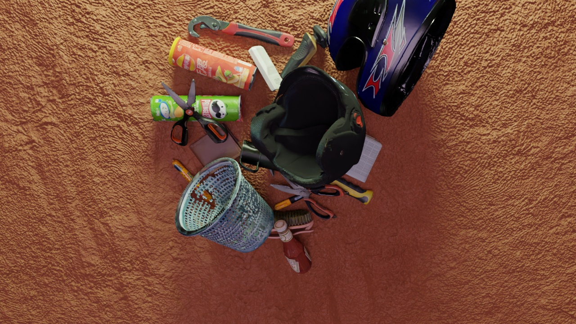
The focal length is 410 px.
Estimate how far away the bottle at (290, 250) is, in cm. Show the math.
Opposite edges: (277, 220), (306, 272)
Real size across the view ≈ 16.7 cm
Size in the image = sqrt((306 - 277)^2 + (272 - 220)^2) = 60 px
Distance from the camera = focal length * real size / size in the image = 410 * 16.7 / 60 = 114.1 cm
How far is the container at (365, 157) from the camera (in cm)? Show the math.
Opposite edges: (374, 138), (355, 179)
Real size across the view ≈ 12.0 cm
Size in the image = sqrt((374 - 355)^2 + (179 - 138)^2) = 45 px
Distance from the camera = focal length * real size / size in the image = 410 * 12.0 / 45 = 109.3 cm
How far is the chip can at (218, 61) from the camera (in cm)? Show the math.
Opposite edges: (169, 49), (254, 78)
Real size across the view ≈ 22.8 cm
Size in the image = sqrt((254 - 169)^2 + (78 - 49)^2) = 90 px
Distance from the camera = focal length * real size / size in the image = 410 * 22.8 / 90 = 103.9 cm
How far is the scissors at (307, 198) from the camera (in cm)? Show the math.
Opposite edges: (270, 184), (344, 193)
Real size across the view ≈ 20.9 cm
Size in the image = sqrt((344 - 270)^2 + (193 - 184)^2) = 75 px
Distance from the camera = focal length * real size / size in the image = 410 * 20.9 / 75 = 114.3 cm
